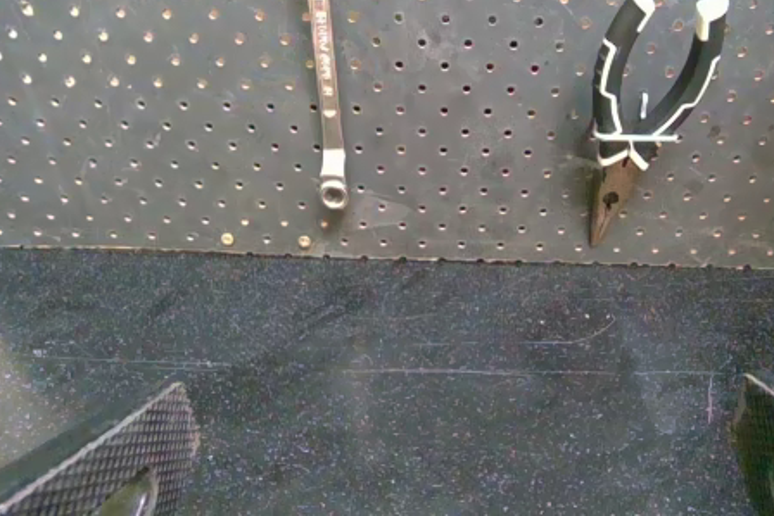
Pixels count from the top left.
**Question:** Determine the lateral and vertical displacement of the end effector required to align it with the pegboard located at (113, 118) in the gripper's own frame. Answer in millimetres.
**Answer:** 220 mm left, then 28 mm down

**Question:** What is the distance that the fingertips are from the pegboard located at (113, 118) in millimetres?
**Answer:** roughly 328 mm

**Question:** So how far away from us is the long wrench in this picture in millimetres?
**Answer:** roughly 351 mm

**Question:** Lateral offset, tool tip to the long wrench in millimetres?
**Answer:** 89 mm left

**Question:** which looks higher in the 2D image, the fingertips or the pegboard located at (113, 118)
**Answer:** the pegboard located at (113, 118)

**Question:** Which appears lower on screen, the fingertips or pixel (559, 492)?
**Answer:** pixel (559, 492)

